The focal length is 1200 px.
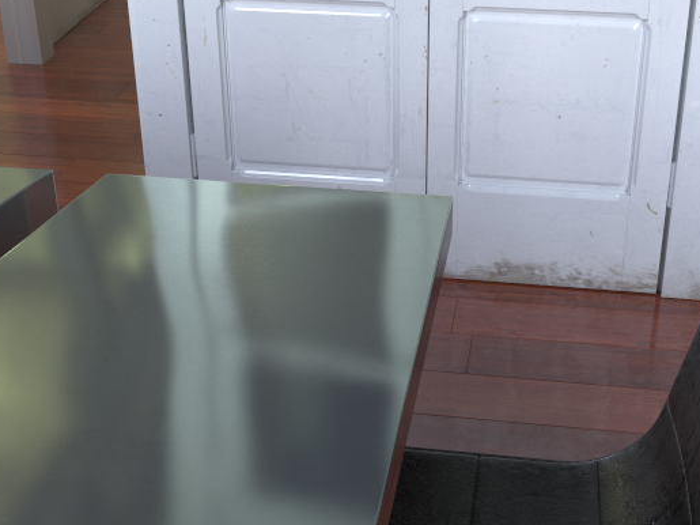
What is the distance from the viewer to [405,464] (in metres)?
1.41

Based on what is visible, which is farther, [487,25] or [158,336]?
[487,25]

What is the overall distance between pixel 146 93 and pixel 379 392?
1545mm

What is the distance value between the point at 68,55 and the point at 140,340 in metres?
2.93

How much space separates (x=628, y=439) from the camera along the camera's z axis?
219 cm

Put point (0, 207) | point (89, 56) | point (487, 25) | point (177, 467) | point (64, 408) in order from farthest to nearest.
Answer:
point (89, 56), point (487, 25), point (0, 207), point (64, 408), point (177, 467)

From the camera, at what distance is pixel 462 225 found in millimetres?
2626

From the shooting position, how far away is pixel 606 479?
136 centimetres

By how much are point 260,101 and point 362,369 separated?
1429 millimetres

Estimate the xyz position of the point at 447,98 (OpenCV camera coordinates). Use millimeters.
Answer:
(204, -341, 2488)

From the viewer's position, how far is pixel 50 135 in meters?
3.44

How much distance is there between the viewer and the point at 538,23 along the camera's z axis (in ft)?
7.83

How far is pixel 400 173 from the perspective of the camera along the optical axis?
2.59m

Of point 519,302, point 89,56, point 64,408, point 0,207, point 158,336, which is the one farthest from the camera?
point 89,56

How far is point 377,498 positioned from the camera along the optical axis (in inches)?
42.1

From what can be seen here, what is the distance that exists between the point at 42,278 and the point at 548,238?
4.69 feet

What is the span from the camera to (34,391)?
48.1 inches

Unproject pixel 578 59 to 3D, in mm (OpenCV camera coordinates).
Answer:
(462, -411, 2408)

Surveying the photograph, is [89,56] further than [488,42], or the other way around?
[89,56]

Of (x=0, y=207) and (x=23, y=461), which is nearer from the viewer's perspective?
(x=23, y=461)

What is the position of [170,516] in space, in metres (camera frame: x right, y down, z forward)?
(-0.15, 0.22, 1.05)

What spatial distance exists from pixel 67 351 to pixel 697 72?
1.53 meters

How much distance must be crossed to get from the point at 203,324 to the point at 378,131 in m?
1.31
